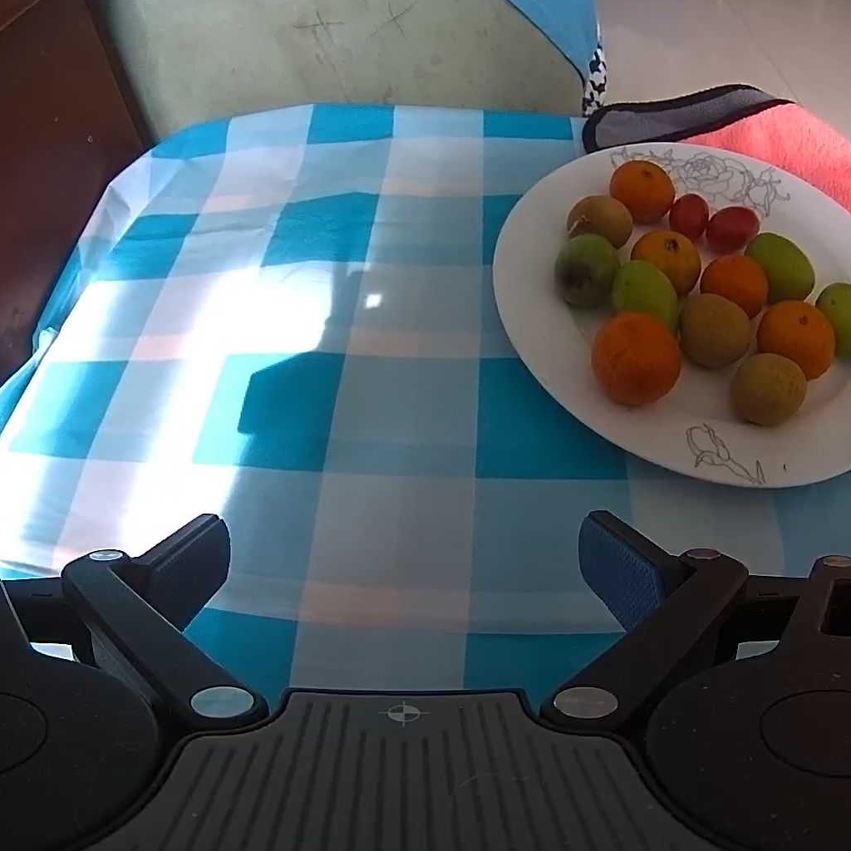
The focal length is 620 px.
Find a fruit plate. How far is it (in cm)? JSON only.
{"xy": [693, 434], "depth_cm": 20.6}
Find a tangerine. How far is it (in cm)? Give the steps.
Pixel: (633, 355)
Edge pixels: (606, 321), (662, 396)
Size in the image = sqrt((662 - 606)^2 + (396 - 321)^2) = 94 px
Actual size ≈ 3.3 cm
Distance from the camera = focal length * actual size / size in the image = 620 * 3.3 / 94 = 21.8 cm
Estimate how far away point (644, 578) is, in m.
0.102
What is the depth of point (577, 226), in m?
0.262
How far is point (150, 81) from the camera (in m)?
0.380
